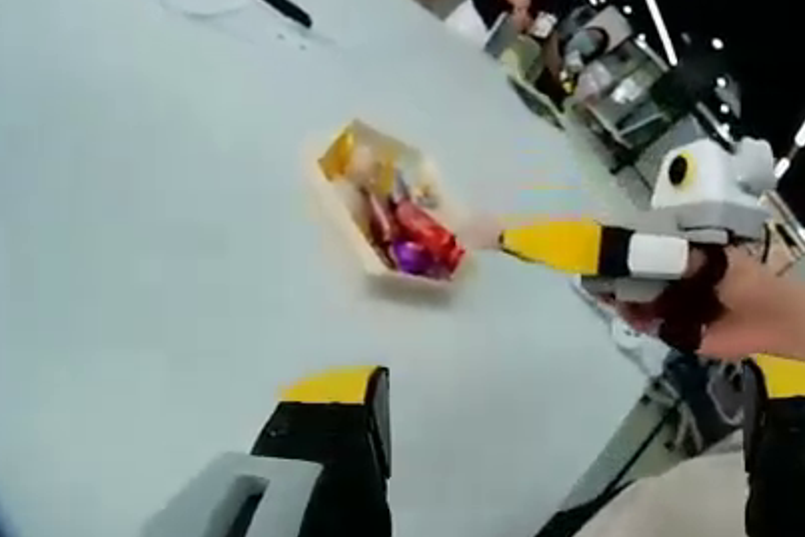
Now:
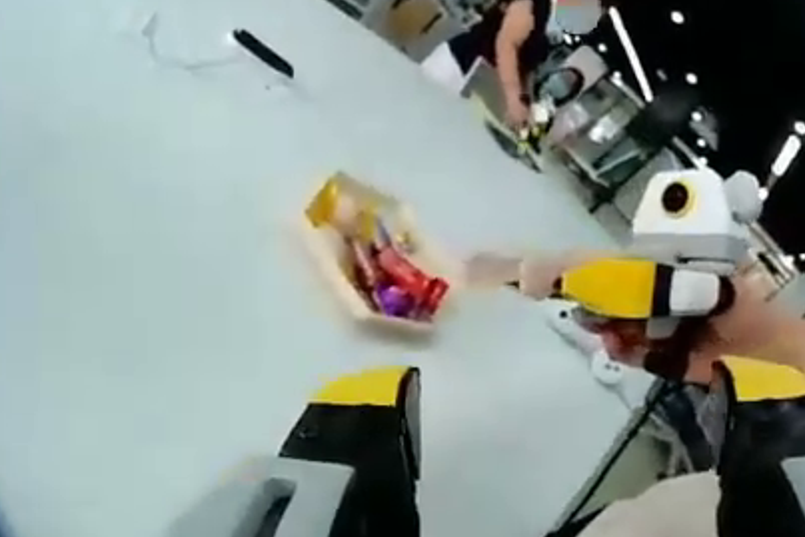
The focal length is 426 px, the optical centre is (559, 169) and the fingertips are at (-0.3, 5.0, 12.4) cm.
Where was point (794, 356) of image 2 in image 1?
out of view
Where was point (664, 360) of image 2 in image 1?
[678, 331]
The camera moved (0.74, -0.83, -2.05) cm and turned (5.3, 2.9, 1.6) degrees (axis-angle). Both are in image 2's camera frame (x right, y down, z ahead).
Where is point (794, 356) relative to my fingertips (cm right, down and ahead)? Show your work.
Match in image 1: out of view, so can't triangulate
Depth ≈ 25.6 cm
Right of the camera ≈ 17.2 cm
Down from the camera ≈ 13.7 cm
Offset = (right, down, depth) − fingertips = (17.2, 13.7, 25.6) − (-0.3, 5.0, 12.4) = (17.5, 8.7, 13.2) cm
Between the fingers? no
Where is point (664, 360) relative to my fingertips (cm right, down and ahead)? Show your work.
Match in image 1: (678, 331)
Lens distortion: too large to triangulate
Depth ≈ 27.0 cm
Right of the camera ≈ 7.3 cm
Down from the camera ≈ 13.4 cm
Offset = (right, down, depth) − fingertips = (7.3, 13.4, 27.0) − (-0.3, 5.0, 12.4) = (7.6, 8.4, 14.6) cm
Between the fingers? no
